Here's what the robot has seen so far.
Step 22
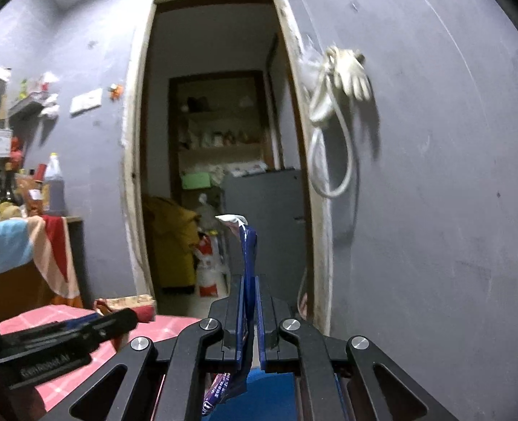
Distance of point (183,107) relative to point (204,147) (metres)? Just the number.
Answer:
0.49
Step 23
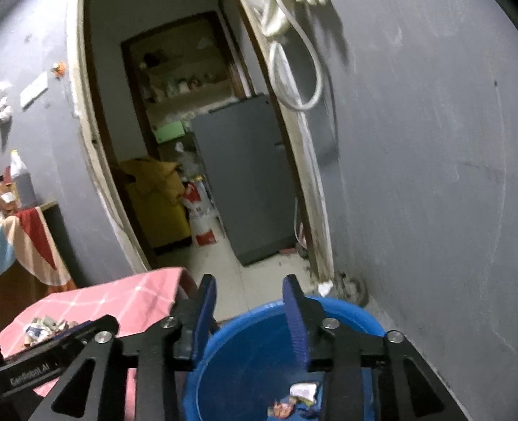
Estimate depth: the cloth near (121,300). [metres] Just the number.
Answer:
0.29
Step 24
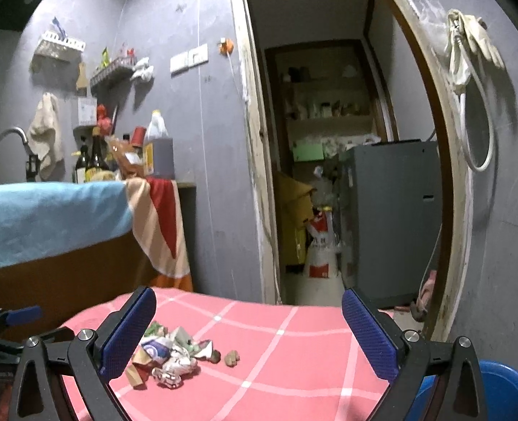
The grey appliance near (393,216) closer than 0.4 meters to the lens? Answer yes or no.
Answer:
no
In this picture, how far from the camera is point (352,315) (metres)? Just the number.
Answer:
0.09
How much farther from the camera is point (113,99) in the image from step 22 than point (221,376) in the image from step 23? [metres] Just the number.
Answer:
0.41
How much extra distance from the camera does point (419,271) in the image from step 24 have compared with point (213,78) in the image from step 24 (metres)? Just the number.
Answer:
0.20
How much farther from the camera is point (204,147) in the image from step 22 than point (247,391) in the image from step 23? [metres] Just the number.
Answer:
1.68
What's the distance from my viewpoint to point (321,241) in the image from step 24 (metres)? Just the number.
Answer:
1.53
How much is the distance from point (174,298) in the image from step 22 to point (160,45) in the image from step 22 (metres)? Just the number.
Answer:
2.22
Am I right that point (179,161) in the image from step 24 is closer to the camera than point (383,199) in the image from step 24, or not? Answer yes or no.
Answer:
yes
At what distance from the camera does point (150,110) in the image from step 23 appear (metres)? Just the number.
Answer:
1.66
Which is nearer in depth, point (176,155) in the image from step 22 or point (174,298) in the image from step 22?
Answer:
point (174,298) in the image from step 22
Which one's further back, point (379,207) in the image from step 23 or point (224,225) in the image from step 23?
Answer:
point (224,225) in the image from step 23
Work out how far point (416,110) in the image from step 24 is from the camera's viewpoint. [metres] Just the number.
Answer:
0.99
